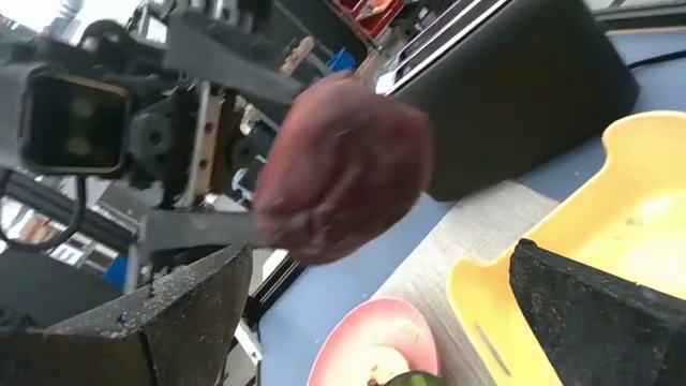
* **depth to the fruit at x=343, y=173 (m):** 0.12
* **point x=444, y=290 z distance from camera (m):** 0.39
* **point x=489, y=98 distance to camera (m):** 0.33
